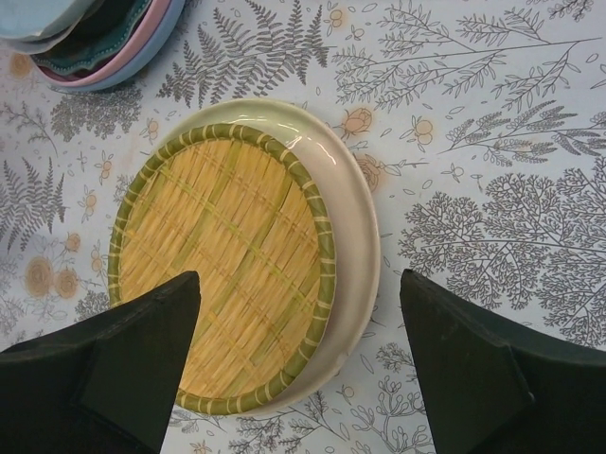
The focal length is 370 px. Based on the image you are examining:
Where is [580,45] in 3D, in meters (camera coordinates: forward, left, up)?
(0.212, -0.160, 0.107)

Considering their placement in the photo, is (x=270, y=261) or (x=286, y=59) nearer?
(x=270, y=261)

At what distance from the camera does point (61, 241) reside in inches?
14.02

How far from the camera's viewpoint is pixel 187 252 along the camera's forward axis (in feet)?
0.837

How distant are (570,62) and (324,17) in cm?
16.3

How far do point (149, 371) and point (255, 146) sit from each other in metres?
0.151

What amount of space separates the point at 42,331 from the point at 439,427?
387 mm

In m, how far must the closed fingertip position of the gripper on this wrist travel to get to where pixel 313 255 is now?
0.053

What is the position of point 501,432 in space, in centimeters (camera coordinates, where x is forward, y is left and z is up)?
(7.4, -4.0, -4.0)

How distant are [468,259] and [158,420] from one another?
188 millimetres

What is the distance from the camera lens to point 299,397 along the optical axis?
214 millimetres

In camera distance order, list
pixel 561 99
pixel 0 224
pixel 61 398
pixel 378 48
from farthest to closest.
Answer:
pixel 0 224 → pixel 378 48 → pixel 561 99 → pixel 61 398

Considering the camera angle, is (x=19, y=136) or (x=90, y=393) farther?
(x=19, y=136)

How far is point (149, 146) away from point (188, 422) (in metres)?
0.231

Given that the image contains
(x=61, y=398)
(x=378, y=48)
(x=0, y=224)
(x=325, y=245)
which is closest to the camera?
(x=61, y=398)

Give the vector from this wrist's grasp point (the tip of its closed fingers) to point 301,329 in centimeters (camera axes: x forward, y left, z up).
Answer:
(5.1, 0.0, -3.4)

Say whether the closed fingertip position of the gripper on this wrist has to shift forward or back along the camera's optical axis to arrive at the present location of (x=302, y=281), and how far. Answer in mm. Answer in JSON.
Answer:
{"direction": "forward", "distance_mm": 56}

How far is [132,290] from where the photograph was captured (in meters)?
0.266

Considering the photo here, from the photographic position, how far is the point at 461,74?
0.235 meters

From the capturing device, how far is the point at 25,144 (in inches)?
15.28

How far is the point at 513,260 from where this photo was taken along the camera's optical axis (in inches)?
8.50

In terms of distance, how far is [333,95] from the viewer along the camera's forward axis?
0.265 meters

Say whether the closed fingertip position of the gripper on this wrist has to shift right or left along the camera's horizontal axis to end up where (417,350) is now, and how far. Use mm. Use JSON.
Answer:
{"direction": "right", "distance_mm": 41}

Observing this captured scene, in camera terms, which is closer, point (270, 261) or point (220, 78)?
point (270, 261)

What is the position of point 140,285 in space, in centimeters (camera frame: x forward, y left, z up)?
(26.5, 11.6, -3.9)

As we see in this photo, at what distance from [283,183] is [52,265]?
0.280 meters

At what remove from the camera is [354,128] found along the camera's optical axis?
10.15 inches
